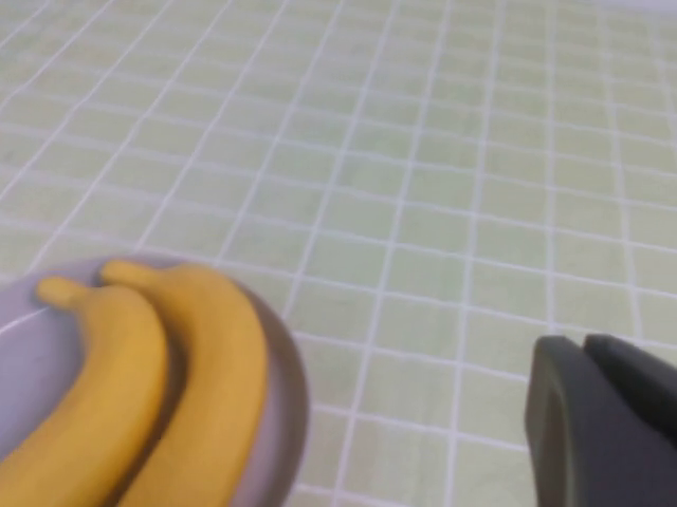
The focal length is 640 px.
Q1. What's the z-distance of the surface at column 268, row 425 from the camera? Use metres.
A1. 0.303 metres or so.

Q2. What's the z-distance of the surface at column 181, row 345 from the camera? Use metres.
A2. 0.305 metres or so.

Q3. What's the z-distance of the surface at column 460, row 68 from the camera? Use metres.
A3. 0.569 metres or so.

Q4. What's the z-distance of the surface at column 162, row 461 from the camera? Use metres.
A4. 0.244 metres or so.

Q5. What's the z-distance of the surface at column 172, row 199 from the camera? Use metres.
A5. 0.415 metres or so.

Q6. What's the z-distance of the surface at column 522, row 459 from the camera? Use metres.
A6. 0.305 metres or so.

